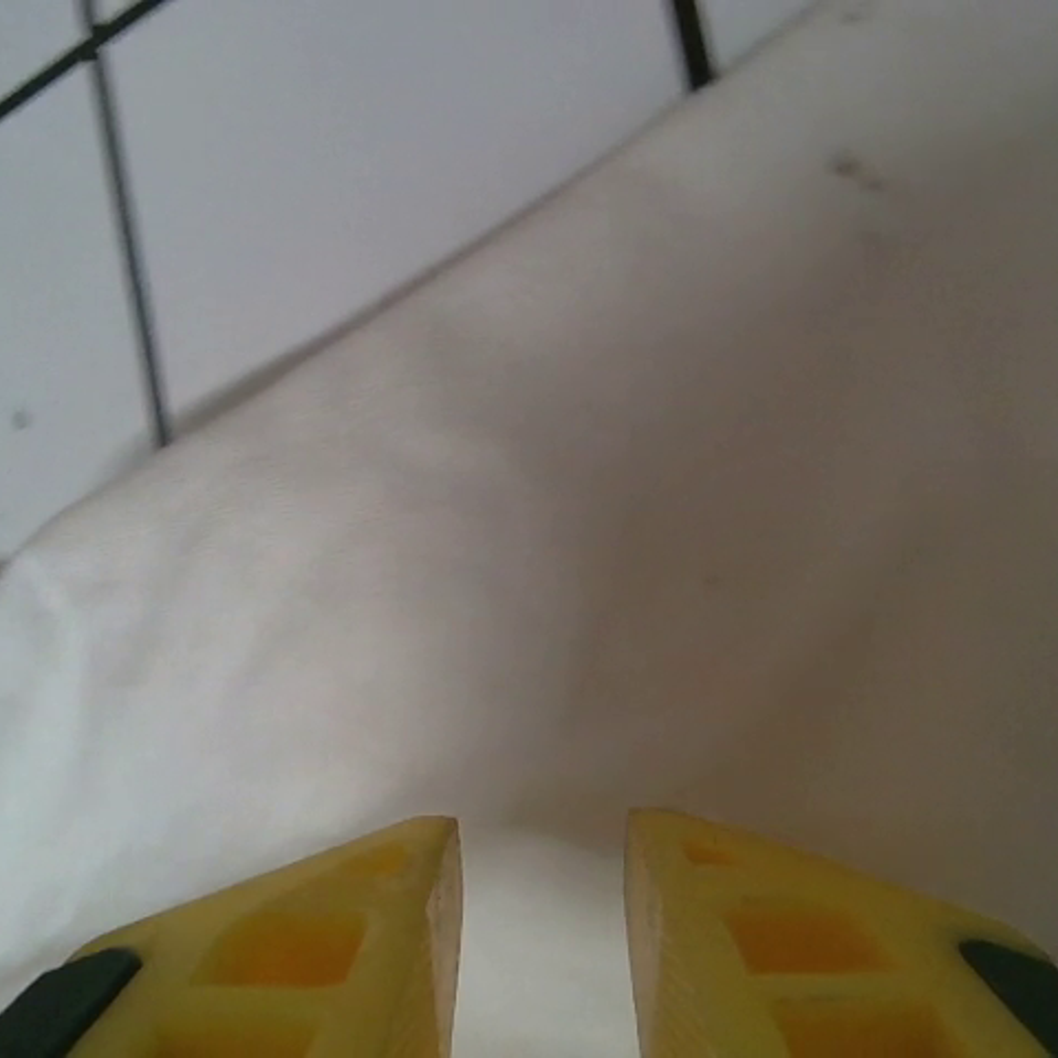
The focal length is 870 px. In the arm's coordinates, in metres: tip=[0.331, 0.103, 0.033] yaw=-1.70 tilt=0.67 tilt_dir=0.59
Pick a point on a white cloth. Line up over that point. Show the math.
White cloth: at (779, 494)
Going straight down, the gripper lands at: (617, 807)
Gap right in the picture ~ 0.022 m
Gap up in the picture ~ 0.039 m
Picture right, in the arm's axes = (cos(yaw), sin(yaw)) = (cos(-1.70), sin(-1.70)) = (-0.129, -0.992)
Picture up, in the arm's axes = (-sin(yaw), cos(yaw)) = (0.992, -0.129)
Move = gap right * picture right + gap up * picture up = 0.022 * (-0.129, -0.992) + 0.039 * (0.992, -0.129) = (0.036, -0.027) m
Goal = tip + move = (0.331, 0.103) + (0.036, -0.027) = (0.367, 0.076) m
Length of the move = sqrt(0.036**2 + (-0.027)**2) = 0.045 m
Lined up already (within 0.02 m)? 0.045 >= 0.02, so no
